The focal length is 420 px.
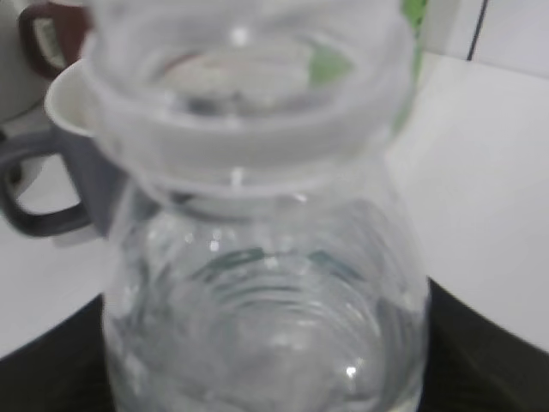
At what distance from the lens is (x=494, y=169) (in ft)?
0.606

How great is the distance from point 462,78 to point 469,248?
0.403 feet

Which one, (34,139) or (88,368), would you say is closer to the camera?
(88,368)

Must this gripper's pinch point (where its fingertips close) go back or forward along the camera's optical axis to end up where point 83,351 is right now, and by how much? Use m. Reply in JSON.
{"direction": "back", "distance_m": 0.051}

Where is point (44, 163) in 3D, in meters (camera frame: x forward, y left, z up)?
(0.239, 0.131, 0.015)

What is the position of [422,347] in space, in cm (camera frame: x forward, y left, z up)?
(8.2, -2.8, -3.0)

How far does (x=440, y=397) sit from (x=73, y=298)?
144 millimetres

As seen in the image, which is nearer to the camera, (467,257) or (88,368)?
(88,368)

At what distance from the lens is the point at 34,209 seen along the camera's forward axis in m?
0.211

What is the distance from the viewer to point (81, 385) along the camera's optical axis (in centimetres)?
6.3

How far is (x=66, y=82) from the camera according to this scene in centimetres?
15.5

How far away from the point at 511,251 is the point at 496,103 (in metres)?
0.096

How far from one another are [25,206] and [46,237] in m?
0.048

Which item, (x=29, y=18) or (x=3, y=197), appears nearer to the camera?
(x=3, y=197)

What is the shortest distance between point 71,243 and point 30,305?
3.2cm

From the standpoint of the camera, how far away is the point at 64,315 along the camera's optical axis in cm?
16.2

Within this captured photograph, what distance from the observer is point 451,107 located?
22.3 cm

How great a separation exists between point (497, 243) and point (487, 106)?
0.295 feet

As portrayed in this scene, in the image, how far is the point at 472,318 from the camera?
81 mm

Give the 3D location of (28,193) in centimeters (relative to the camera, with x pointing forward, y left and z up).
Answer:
(22.0, 12.9, -0.2)

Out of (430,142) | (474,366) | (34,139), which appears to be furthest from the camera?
(430,142)

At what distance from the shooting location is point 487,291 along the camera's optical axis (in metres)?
0.145

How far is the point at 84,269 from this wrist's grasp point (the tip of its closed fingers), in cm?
9.8

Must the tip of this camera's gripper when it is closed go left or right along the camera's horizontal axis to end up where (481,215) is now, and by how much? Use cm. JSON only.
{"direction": "right", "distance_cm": 8.2}

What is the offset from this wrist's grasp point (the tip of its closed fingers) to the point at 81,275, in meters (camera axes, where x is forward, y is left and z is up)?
(0.054, 0.079, -0.010)

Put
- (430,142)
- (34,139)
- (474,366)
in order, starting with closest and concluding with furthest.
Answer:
(474,366)
(34,139)
(430,142)

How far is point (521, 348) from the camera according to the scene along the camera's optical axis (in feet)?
0.232
